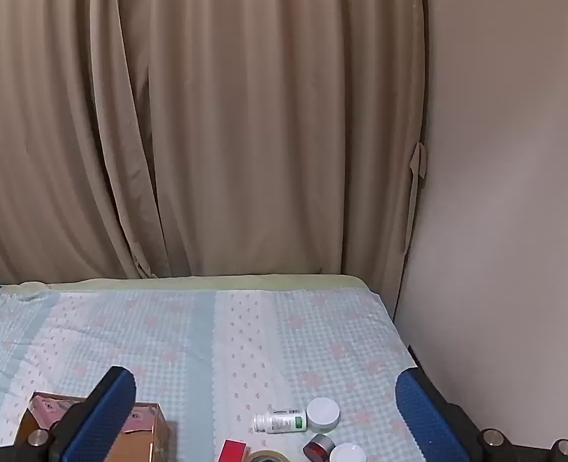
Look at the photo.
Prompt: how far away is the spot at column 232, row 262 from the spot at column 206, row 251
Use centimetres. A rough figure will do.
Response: Taking depth into account, the spot at column 206, row 251 and the spot at column 232, row 262 are 10 cm apart.

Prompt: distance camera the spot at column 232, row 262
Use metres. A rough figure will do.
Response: The camera is separated from the spot at column 232, row 262 by 1.04 m.

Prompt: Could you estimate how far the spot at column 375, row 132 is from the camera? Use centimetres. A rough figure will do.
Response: Seen from the camera, the spot at column 375, row 132 lies at a depth of 93 cm.

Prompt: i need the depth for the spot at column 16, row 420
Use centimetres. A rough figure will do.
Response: The camera sees the spot at column 16, row 420 at a depth of 41 cm.

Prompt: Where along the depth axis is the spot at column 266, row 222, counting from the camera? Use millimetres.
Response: The range from the camera to the spot at column 266, row 222 is 990 mm.

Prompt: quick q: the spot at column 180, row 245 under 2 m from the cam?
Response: yep

